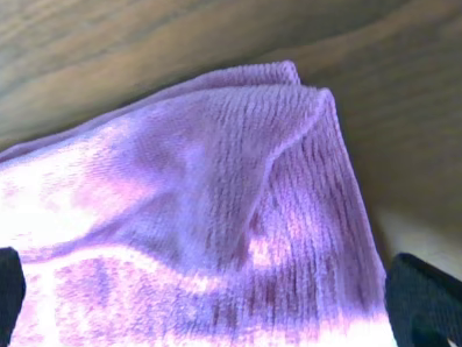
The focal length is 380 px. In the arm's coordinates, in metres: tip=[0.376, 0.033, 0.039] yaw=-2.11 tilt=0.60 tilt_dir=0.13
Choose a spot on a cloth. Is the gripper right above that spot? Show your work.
Cloth: at (177, 212)
Spot straight below the gripper: (237, 252)
Error right in the picture ≈ -0.024 m
Error up in the picture ≈ 0.010 m
Picture right, in the arm's axes = (cos(yaw), sin(yaw)) = (cos(-2.11), sin(-2.11)) = (-0.513, -0.858)
Picture up, in the arm's axes = (-sin(yaw), cos(yaw)) = (0.858, -0.513)
Move = error right × picture right + error up × picture up = -0.024 × (-0.513, -0.858) + 0.010 × (0.858, -0.513) = (0.021, 0.015) m
New position = tip + move = (0.376, 0.033) + (0.021, 0.015) = (0.397, 0.048) m
Length of the move = √(0.021² + 0.015²) = 0.026 m
Lined up (within 0.02 m)? 0.026 ≥ 0.02, so no
